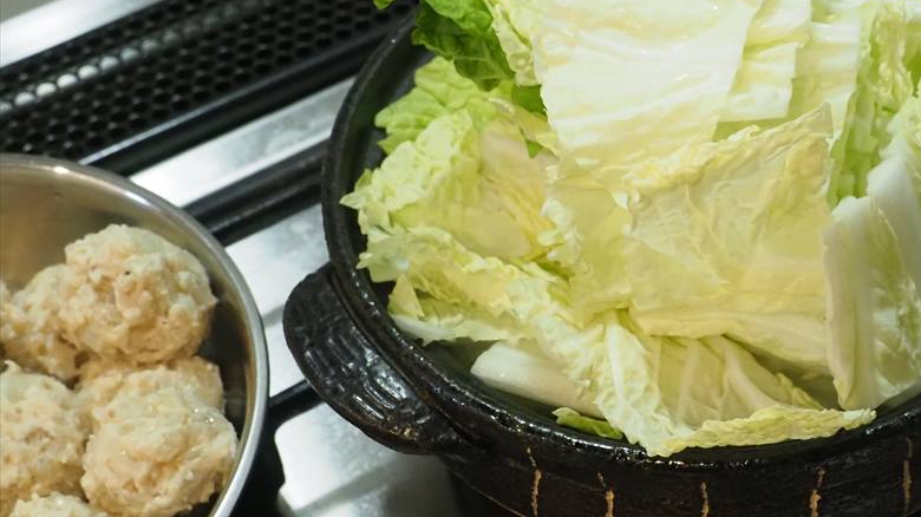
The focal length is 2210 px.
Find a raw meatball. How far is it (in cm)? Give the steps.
Position in the image: (156, 453)
Opposite edges: (84, 482), (229, 426)
Size in pixels = sqrt((229 - 84)^2 + (482 - 426)^2) = 155 px
Physical size: about 4.6 cm
Depth = focal length * physical size / size in pixels = 2210 * 4.6 / 155 = 65.6 cm
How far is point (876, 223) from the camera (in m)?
0.62
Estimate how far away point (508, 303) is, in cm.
64.2
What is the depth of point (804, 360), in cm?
62.1
